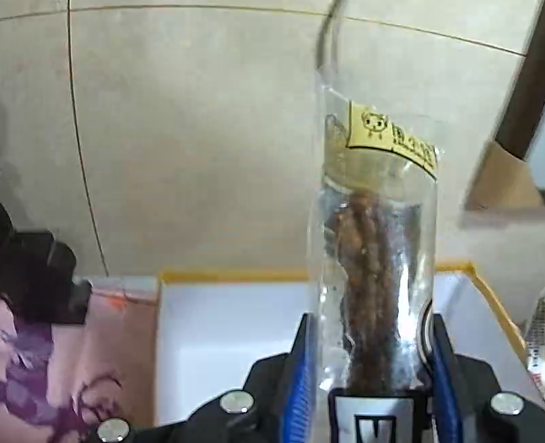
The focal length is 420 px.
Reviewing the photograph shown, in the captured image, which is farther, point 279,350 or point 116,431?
point 279,350

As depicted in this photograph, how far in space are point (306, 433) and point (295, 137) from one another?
1.197 feet

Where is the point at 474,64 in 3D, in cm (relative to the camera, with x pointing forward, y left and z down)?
(38.7, -21.0, -17.2)

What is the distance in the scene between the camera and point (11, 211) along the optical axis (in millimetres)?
447

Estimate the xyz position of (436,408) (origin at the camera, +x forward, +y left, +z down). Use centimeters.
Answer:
(8.5, -3.6, 4.4)

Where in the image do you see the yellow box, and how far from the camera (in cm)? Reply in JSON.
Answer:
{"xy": [206, 329], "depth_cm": 42.6}

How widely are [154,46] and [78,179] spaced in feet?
0.567

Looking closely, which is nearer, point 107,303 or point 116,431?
point 116,431

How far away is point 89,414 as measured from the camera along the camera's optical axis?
14.61 inches

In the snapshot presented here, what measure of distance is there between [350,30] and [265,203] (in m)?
0.214

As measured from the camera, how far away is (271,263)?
543 mm

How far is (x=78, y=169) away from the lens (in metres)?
0.425

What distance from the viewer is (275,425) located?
0.078 m

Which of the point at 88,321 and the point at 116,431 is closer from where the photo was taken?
the point at 116,431

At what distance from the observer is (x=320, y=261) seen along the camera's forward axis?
11.4cm

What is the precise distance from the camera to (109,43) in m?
0.346

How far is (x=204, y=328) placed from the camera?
425mm

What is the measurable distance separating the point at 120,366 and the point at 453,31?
19.64 inches
